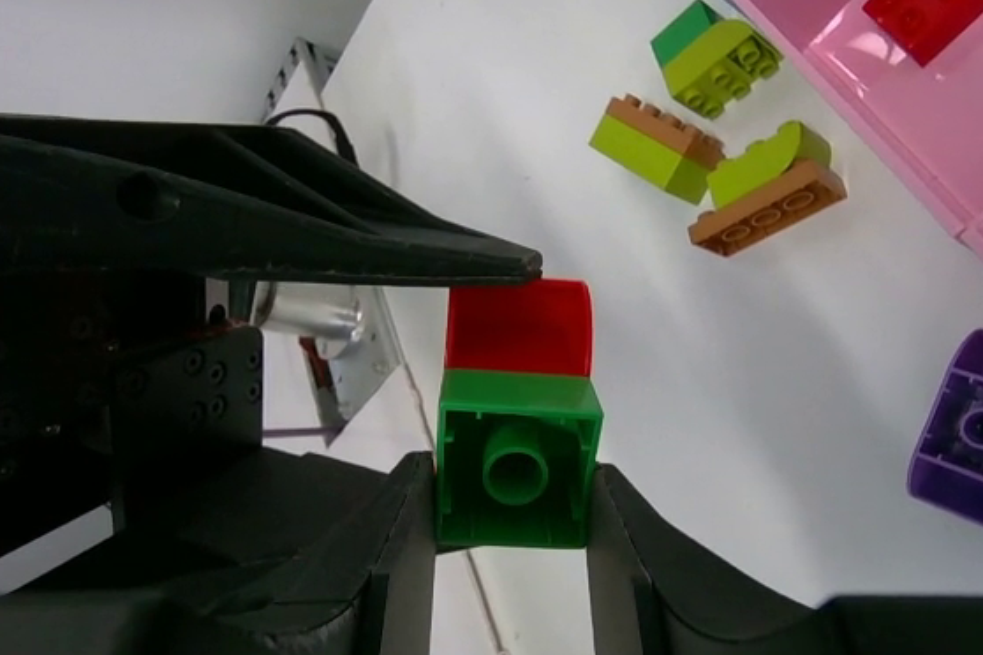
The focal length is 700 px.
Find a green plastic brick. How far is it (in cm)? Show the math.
Location: (520, 432)
Edge pixels: (513, 544), (522, 373)
Apparent size = sqrt((522 - 513)^2 + (544 - 373)^2) = 171 px
Physical size: about 3.5 cm
Distance from the camera = focal length * physical size / apparent size = 700 * 3.5 / 171 = 14.3 cm
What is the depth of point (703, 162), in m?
0.345
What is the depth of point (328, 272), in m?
0.138
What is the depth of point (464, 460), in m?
0.140
